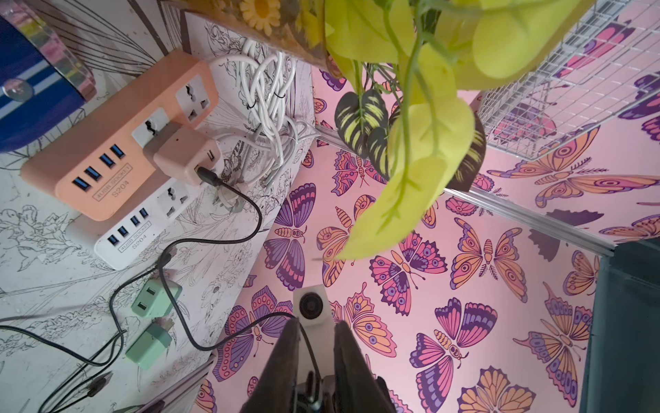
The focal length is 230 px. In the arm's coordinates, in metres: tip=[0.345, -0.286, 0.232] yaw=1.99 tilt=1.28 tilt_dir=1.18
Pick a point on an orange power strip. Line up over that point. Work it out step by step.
Orange power strip: at (107, 157)
Where the gripper would land: left of the image
Error right in the image ≈ 0.033 m
Error up in the image ≈ -0.048 m
Image right, in the arm's axes = (cos(yaw), sin(yaw)) = (cos(1.99), sin(1.99)) = (-0.407, 0.913)
Image up, in the arm's axes = (-sin(yaw), cos(yaw)) = (-0.913, -0.407)
Move = error right * image right + error up * image up = 0.033 * (-0.407, 0.913) + (-0.048) * (-0.913, -0.407) = (0.030, 0.050) m
Goal = tip + move = (0.345, -0.286) + (0.030, 0.050) = (0.375, -0.236) m
Length of the move = sqrt(0.030^2 + 0.050^2) = 0.058 m
Lined up before moving (within 0.02 m)? 0.058 >= 0.02, so no
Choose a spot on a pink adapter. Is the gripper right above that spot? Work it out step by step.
Pink adapter: at (186, 157)
Where the gripper would land: left of the image
Error right in the image ≈ 0.061 m
Error up in the image ≈ -0.062 m
Image right, in the arm's axes = (cos(yaw), sin(yaw)) = (cos(1.99), sin(1.99)) = (-0.407, 0.913)
Image up, in the arm's axes = (-sin(yaw), cos(yaw)) = (-0.913, -0.407)
Move = error right * image right + error up * image up = 0.061 * (-0.407, 0.913) + (-0.062) * (-0.913, -0.407) = (0.032, 0.081) m
Goal = tip + move = (0.345, -0.286) + (0.032, 0.081) = (0.377, -0.205) m
Length of the move = sqrt(0.032^2 + 0.081^2) = 0.087 m
Lined up (within 0.02 m)? 0.087 >= 0.02, so no
